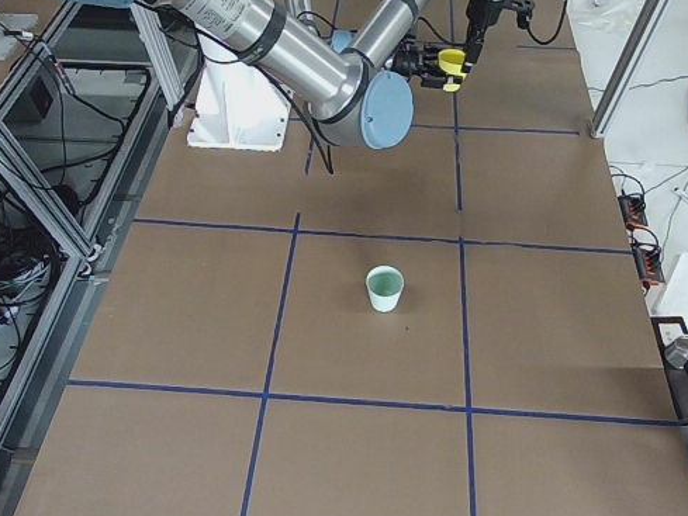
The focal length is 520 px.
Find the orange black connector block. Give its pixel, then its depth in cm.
(646, 248), 129.7 cm
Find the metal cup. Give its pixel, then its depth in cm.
(681, 347), 109.6 cm
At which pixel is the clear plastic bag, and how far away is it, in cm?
(595, 4), 196.1 cm
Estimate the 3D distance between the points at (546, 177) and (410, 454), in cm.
79.2
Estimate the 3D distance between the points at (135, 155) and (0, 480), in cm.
146.6
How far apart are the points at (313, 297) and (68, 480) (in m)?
0.564
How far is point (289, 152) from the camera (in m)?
1.404
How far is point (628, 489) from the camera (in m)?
0.922
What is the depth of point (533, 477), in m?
0.935
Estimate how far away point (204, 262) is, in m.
1.201
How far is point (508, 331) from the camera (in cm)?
110.2
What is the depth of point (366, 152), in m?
1.408
